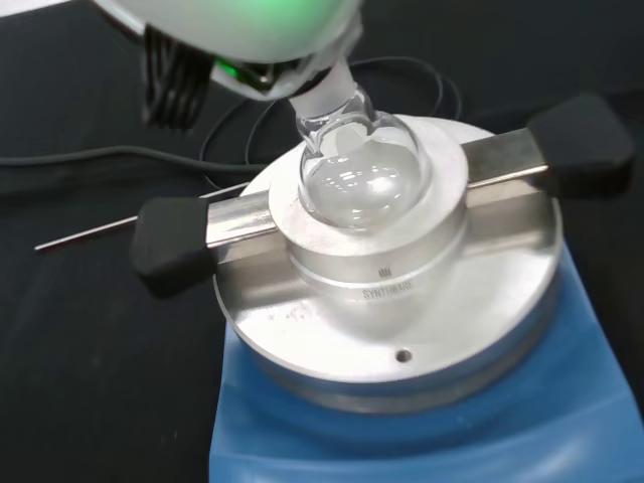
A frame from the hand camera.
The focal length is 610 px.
Could you check if the spot at pixel (x=77, y=290) is closer to the camera than 20 cm? -> no
Could you check if the metal block at (x=392, y=292) is closer to the camera than 45 cm? -> yes
Could you check if the spot at pixel (x=501, y=340) is closer to the camera than 55 cm? -> yes
Could you check if the spot at pixel (x=354, y=247) is closer to the camera than 40 cm? -> yes
Could you check if the spot at pixel (x=434, y=326) is closer to the camera than 14 cm? -> no
Could you check if the spot at pixel (x=588, y=292) is closer to the camera than 20 cm? -> no
